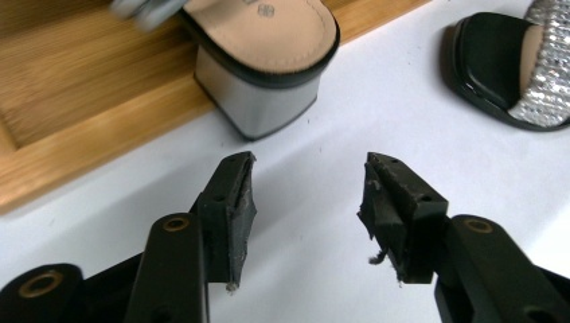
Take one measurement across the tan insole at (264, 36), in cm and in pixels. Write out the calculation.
Actual size ~ 5.0 cm
Opposite edges: (209, 36), (335, 36)
Apparent size = 335 - 209 = 126 px
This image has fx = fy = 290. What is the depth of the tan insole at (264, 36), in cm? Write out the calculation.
Depth = focal length * actual size / apparent size = 290 * 5.0 / 126 = 11.5 cm
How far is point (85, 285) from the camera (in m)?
0.061
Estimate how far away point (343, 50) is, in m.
0.198
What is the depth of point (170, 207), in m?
0.143
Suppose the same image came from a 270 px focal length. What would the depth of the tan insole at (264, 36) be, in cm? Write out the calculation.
Depth = focal length * actual size / apparent size = 270 * 5.0 / 126 = 10.7 cm
